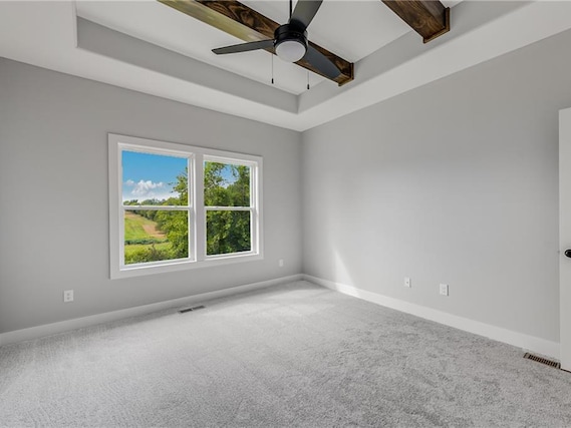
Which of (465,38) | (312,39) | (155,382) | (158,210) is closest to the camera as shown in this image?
(155,382)

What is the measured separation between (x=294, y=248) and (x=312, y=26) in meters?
3.32

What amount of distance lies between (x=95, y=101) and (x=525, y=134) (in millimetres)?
4397

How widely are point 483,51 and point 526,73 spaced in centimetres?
42

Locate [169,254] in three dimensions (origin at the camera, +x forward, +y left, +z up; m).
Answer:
(3.66, 1.59, -0.55)

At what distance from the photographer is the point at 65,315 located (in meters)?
2.85

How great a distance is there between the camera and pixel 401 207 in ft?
11.4

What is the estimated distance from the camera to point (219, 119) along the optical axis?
13.1 ft

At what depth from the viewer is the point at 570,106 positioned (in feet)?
7.51

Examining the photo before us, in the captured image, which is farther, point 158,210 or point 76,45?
point 158,210

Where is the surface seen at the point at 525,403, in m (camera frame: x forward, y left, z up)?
(1.81, -1.57, -1.24)

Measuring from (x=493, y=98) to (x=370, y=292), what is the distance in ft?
8.68

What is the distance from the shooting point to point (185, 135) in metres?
3.67

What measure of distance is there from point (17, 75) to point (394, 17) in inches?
145

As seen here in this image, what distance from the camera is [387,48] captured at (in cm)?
292

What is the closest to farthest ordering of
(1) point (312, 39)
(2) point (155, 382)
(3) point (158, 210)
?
(2) point (155, 382)
(1) point (312, 39)
(3) point (158, 210)

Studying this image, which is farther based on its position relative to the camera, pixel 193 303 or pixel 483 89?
pixel 193 303

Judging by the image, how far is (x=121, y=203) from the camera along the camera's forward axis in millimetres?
3239

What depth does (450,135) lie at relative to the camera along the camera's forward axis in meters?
3.02

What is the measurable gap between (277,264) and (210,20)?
3477 millimetres

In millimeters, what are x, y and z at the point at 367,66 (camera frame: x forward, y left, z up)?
(3132, -941, 1694)

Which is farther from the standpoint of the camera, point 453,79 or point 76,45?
point 453,79

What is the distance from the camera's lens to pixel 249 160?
14.3ft
